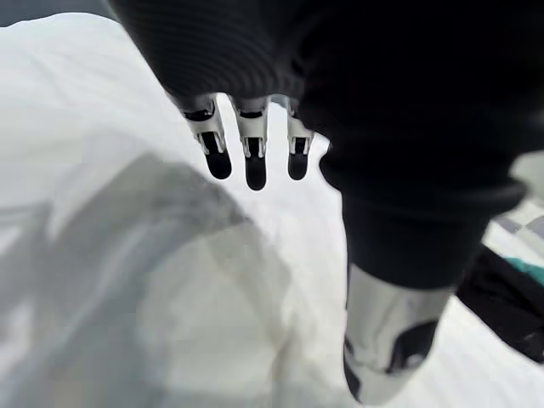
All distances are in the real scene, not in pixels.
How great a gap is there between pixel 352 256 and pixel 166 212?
0.124 metres

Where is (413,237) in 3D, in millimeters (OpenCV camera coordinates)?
(28, 5, 54)

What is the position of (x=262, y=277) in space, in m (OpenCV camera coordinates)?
(-0.010, 0.037, 0.145)

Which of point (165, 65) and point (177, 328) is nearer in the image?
point (165, 65)

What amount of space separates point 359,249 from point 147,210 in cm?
12.9

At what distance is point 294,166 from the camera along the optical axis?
175 millimetres

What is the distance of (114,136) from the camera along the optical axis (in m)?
0.191

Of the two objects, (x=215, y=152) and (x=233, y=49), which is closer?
(x=233, y=49)

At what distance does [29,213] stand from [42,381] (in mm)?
76

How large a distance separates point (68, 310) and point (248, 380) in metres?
0.073

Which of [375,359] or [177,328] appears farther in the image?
[177,328]

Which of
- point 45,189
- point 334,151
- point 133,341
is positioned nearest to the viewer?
point 334,151

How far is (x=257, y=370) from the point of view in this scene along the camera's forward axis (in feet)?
0.349

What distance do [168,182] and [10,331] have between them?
112 millimetres

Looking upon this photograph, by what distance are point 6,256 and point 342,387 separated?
0.489ft

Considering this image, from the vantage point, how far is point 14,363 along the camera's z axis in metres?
0.080

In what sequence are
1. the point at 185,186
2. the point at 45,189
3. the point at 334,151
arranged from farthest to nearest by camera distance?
1. the point at 185,186
2. the point at 45,189
3. the point at 334,151

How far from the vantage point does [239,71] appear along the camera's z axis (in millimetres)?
73

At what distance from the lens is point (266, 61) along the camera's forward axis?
0.219 feet

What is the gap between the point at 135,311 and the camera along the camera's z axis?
0.105 metres

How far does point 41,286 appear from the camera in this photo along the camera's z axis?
0.099m

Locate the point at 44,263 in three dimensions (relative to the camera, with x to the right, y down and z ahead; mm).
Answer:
(-96, 21, 105)

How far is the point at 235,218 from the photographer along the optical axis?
0.180 metres
